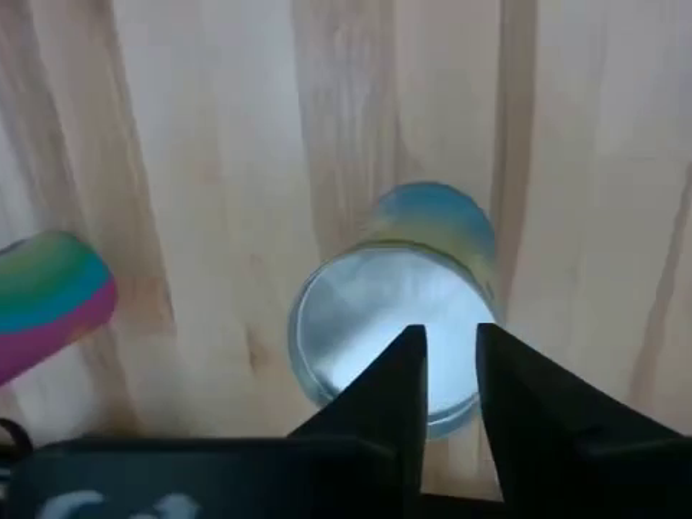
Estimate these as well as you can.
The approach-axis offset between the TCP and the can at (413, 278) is 2.6 cm.
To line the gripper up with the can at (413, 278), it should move 0.8 cm to the left and 0.6 cm up.
